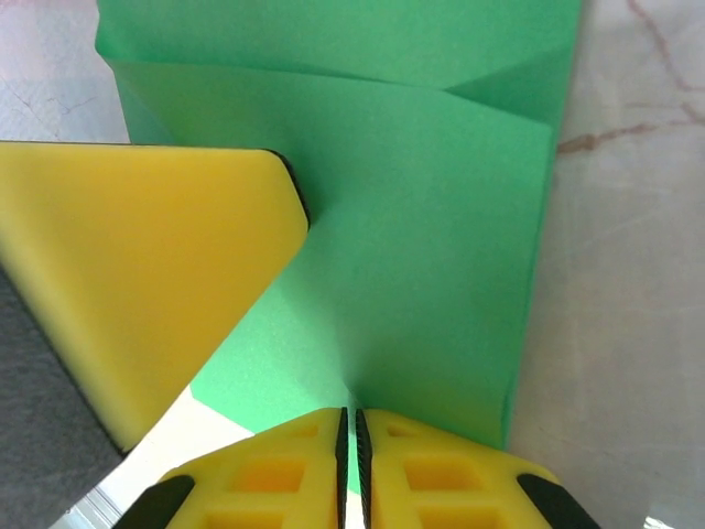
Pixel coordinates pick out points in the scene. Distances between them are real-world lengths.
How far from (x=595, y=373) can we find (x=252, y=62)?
0.071m

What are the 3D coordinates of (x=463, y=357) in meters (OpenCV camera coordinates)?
(0.019, 0.015, 0.070)

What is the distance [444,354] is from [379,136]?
0.036 metres

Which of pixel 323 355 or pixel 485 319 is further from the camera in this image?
pixel 323 355

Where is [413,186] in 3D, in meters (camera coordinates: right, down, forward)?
(0.009, -0.011, 0.062)

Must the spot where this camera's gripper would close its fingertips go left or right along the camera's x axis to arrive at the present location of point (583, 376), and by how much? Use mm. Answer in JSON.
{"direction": "right", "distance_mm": 32}

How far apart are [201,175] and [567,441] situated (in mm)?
67

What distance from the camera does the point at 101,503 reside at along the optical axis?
0.272 m

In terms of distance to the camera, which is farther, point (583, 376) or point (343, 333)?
point (343, 333)

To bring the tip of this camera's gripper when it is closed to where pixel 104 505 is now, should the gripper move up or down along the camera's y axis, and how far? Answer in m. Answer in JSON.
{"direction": "down", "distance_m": 0.116}

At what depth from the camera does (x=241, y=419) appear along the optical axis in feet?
0.411

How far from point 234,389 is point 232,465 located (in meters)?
0.056

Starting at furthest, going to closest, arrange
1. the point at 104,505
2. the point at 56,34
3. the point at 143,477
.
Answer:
the point at 104,505, the point at 143,477, the point at 56,34

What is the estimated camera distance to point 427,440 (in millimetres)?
73

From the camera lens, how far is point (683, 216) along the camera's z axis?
0.156ft

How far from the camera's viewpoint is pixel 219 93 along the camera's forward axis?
7.5 centimetres

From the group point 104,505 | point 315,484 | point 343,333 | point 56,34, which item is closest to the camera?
point 315,484

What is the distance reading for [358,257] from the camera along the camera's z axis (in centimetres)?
7.3

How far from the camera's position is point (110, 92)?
0.102 meters

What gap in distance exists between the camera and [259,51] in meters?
0.070

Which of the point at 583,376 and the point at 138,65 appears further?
the point at 138,65

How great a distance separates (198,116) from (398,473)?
71mm

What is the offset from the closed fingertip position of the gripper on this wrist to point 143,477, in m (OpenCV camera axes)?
(-0.099, 0.067, 0.113)

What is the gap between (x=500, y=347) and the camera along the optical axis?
65mm

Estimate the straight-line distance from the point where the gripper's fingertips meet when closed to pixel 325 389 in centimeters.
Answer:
1.0

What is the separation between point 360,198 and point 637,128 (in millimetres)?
36

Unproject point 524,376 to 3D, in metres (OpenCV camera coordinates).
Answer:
(0.027, 0.017, 0.067)
